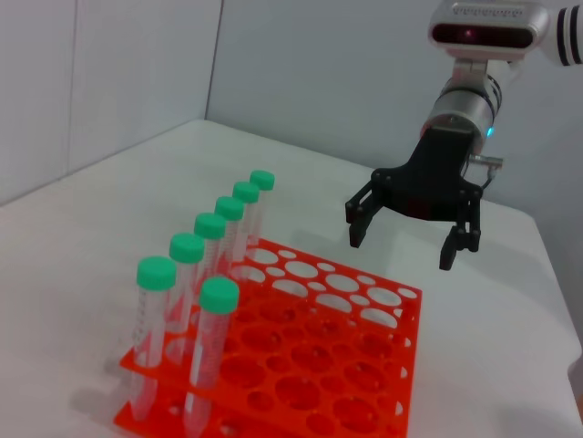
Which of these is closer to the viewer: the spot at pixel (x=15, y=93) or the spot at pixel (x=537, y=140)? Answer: spot at pixel (x=15, y=93)
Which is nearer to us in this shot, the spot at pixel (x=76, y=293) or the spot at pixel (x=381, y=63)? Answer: spot at pixel (x=76, y=293)
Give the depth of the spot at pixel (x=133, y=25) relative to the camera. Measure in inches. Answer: 27
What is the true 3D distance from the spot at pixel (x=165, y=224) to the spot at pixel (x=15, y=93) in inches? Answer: 7
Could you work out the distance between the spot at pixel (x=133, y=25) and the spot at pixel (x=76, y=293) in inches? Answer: 14
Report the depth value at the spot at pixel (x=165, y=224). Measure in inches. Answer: 24
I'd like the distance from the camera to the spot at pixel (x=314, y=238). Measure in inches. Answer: 26
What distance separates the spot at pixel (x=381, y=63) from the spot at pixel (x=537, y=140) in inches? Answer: 11
